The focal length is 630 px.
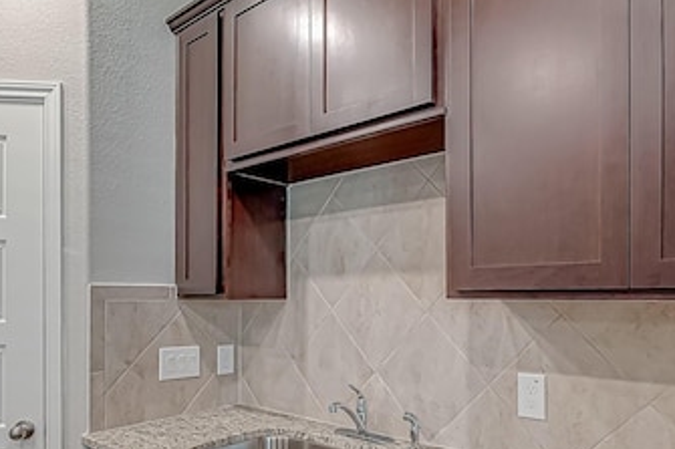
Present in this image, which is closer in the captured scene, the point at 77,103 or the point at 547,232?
the point at 547,232

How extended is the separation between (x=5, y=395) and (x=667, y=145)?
2187mm

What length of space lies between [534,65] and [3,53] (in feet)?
6.16

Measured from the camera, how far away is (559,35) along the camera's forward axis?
134 centimetres

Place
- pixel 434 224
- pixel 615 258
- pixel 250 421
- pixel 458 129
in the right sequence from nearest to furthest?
pixel 615 258 < pixel 458 129 < pixel 434 224 < pixel 250 421

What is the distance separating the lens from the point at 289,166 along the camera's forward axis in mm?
2290

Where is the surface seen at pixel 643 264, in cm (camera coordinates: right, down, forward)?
(59, 8, 117)

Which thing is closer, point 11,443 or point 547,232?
point 547,232

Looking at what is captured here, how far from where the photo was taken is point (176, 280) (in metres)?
2.53

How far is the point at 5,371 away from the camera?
7.25 ft

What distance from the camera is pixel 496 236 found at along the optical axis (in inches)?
56.0

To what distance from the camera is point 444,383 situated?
1.90 m

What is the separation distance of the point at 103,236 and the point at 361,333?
3.35 ft

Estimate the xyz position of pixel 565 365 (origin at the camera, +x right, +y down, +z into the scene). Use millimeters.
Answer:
(610, 379, 1612)

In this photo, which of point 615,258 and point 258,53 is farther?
point 258,53

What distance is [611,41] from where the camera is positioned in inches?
49.2

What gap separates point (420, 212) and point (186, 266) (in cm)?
99

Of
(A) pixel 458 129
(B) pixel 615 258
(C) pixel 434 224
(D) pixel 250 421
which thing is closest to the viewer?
(B) pixel 615 258

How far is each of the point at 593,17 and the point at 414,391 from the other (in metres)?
1.22

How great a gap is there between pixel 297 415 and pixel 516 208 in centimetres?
140

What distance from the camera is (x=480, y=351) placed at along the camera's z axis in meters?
1.82

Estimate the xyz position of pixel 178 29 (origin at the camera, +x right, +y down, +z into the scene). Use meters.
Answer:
(-0.62, -0.75, 2.60)

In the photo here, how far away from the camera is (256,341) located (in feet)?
8.57
